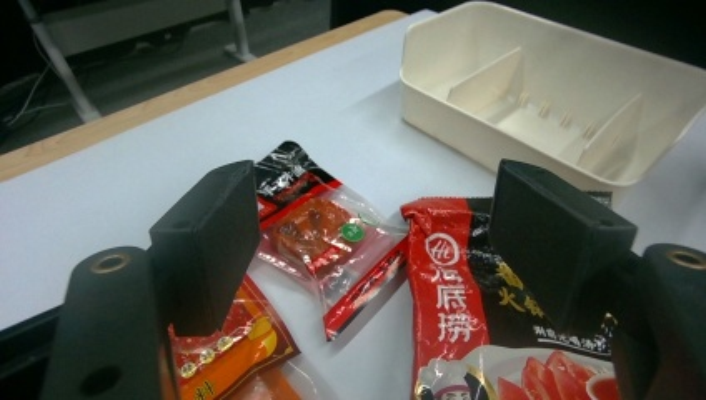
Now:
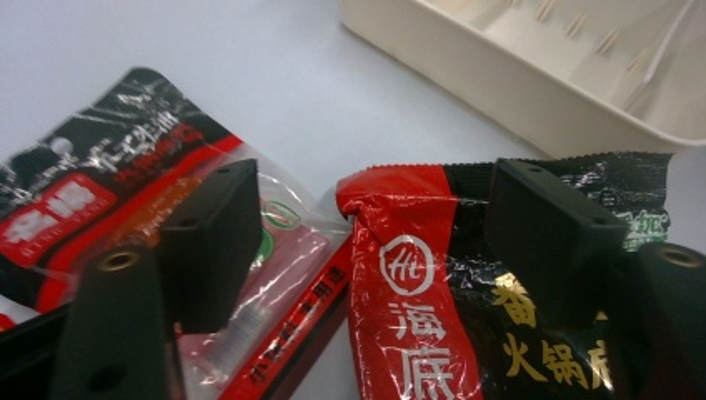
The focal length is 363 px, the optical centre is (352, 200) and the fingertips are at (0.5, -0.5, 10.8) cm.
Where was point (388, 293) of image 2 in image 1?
[430, 263]
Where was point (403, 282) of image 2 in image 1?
[439, 259]
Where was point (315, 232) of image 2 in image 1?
[386, 232]
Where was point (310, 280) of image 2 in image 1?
[382, 257]
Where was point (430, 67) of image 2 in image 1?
[460, 145]
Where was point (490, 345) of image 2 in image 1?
[490, 289]
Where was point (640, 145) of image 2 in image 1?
[590, 187]
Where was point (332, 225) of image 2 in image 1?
[396, 230]
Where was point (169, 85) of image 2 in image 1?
[301, 151]
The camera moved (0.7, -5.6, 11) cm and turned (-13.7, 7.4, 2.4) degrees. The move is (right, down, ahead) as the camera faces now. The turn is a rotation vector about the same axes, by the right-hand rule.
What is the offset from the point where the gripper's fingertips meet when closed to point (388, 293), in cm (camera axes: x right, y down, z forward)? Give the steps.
In image 1: (430, 263)
Lens distortion: small
Corrected for the turn = (430, 263) rotated by (13.7, -7.4, -2.4) degrees = (382, 173)
Parallax in y = 173 - 293 = -120 px
Pixels from centre = 173 - 200 = -27 px
Depth = (focal length · move down - pixels from centre · move ahead) / parallax = (363 · (-5.6) - (-27) · 11) / (-120) = (-2032.8 - (-297)) / (-120) = -1735.8 / (-120) = 14.5 cm
Right of the camera = (x - centre x) · depth / focal length = (388 - 352) · 14.5 / 363 = 1.4 cm
Down from the camera = (y - centre y) · depth / focal length = (293 - 200) · 14.5 / 363 = 3.7 cm
Offset = (right, down, depth) - fingertips = (1.4, 3.7, 14.5) - (0.5, -0.5, 10.8) = (0.9, 4.2, 3.7) cm
Is that point where the fingertips would close? no
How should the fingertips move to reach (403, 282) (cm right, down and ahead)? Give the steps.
In image 1: (439, 259)
Lens distortion: small
Corrected for the turn = (439, 259) rotated by (13.7, -7.4, -2.4) degrees = (390, 169)
Parallax in y = 169 - 282 = -113 px
Pixels from centre = 169 - 200 = -31 px
Depth = (focal length · move down - pixels from centre · move ahead) / parallax = (363 · (-5.6) - (-31) · 11) / (-113) = (-2032.8 - (-341)) / (-113) = -1691.8 / (-113) = 15.0 cm
Right of the camera = (x - centre x) · depth / focal length = (403 - 352) · 15.0 / 363 = 2.1 cm
Down from the camera = (y - centre y) · depth / focal length = (282 - 200) · 15.0 / 363 = 3.4 cm
Offset = (right, down, depth) - fingertips = (2.1, 3.4, 15.0) - (0.5, -0.5, 10.8) = (1.6, 3.9, 4.2) cm
Is that point where the fingertips would close? no
